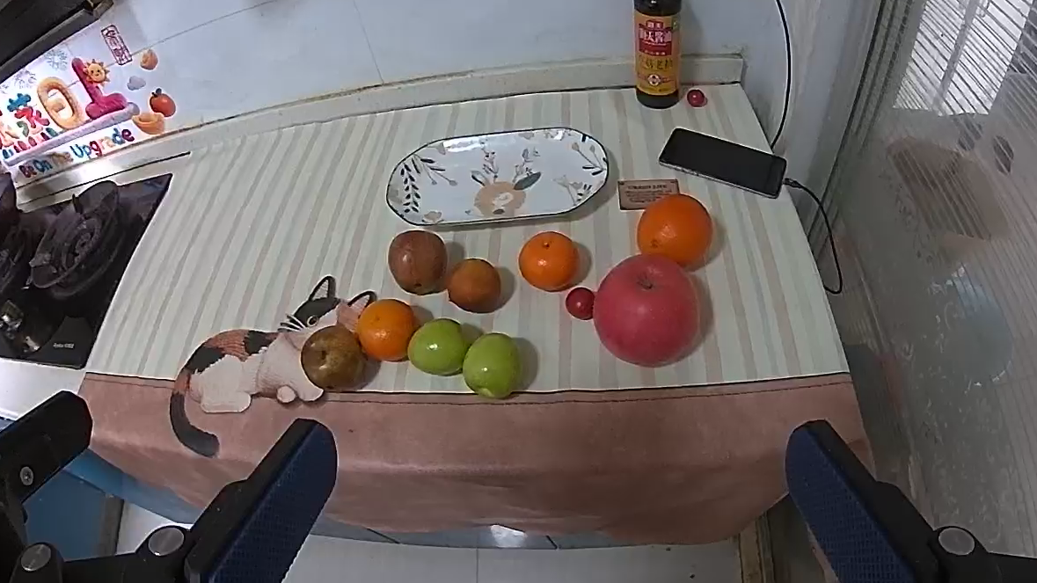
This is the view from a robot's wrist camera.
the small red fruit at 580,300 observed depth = 54.8 cm.
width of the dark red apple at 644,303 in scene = 9.6 cm.
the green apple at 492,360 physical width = 5.1 cm.
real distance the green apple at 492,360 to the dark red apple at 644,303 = 14.3 cm.
